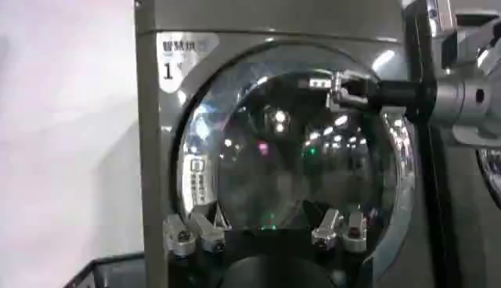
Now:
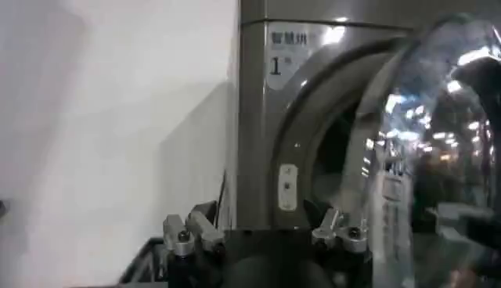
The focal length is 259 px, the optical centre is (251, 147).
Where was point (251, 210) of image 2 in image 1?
[155, 204]
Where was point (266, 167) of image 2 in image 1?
[166, 163]
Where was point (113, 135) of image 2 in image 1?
[47, 155]
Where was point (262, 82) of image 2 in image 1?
[157, 87]
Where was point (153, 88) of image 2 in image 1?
[87, 105]
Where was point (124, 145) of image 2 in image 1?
[60, 165]
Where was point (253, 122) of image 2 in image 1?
[150, 123]
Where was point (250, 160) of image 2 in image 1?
[151, 158]
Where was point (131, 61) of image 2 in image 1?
[62, 79]
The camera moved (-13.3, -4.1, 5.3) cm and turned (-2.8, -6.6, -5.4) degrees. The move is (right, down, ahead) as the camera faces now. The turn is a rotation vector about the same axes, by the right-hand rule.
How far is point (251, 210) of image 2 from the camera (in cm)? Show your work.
Match in image 1: (155, 204)
Lens distortion: small
Without the rotation = (155, 204) rotated by (2.8, 6.6, 5.4) degrees = (184, 182)
Parallax in x = 184 − 251 = -67 px
Pixels from centre = 184 − 251 = -67 px
Depth = (focal length × move right − pixels from centre × move ahead) / parallax = (259 × (-13.3) − (-67) × 5.3) / (-67) = (-3444.7 − (-355.1)) / (-67) = -3089.6 / (-67) = 46.1 cm
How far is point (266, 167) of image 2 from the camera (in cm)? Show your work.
Match in image 1: (166, 163)
Lens distortion: small
Without the rotation = (166, 163) rotated by (2.8, 6.6, 5.4) degrees = (198, 144)
Parallax in x = 198 − 266 = -68 px
Pixels from centre = 198 − 251 = -53 px
Depth = (focal length × move right − pixels from centre × move ahead) / parallax = (259 × (-13.3) − (-53) × 5.3) / (-68) = (-3444.7 − (-280.9)) / (-68) = -3163.8 / (-68) = 46.5 cm
